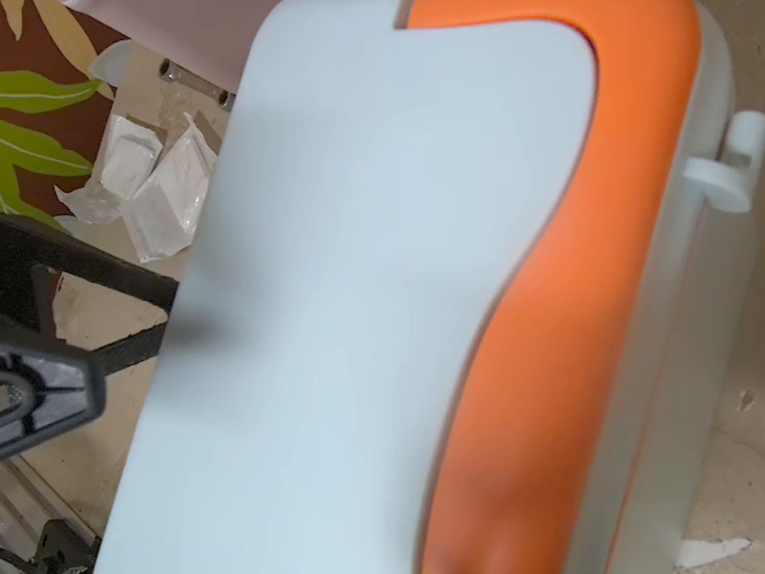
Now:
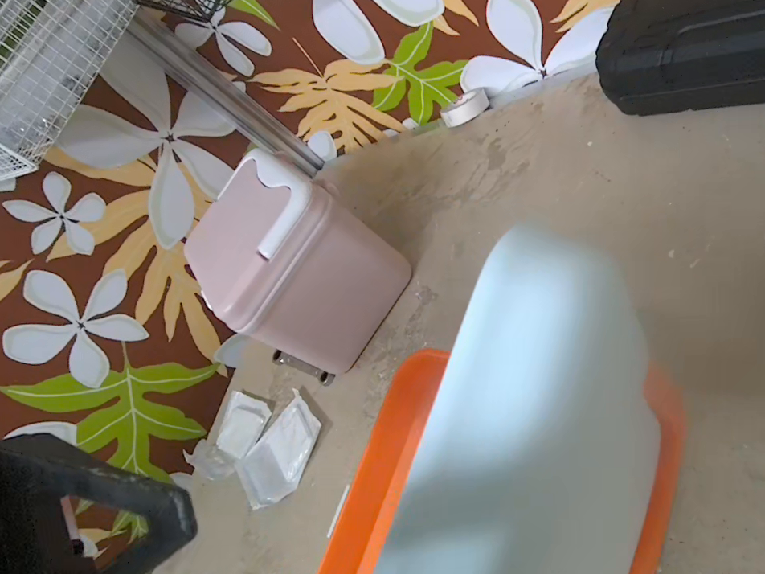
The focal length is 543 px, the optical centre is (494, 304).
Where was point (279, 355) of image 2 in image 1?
[167, 68]
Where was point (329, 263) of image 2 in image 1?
out of view
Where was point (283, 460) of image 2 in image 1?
[177, 204]
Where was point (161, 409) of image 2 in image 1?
[25, 134]
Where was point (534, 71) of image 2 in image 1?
out of view
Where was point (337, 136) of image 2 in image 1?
out of view
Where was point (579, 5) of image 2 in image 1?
out of view
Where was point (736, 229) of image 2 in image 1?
out of view
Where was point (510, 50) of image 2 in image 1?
out of view
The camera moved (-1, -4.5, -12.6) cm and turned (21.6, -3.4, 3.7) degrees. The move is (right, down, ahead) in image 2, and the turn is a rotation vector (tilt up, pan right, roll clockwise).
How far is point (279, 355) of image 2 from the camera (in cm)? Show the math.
Same point in image 1: (167, 68)
Lens distortion: small, but non-square pixels can throw off triangulation
Estimated depth: about 71.6 cm
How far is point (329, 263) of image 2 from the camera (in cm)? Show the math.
Same point in image 1: out of view, so can't triangulate
Estimated depth: about 54.8 cm
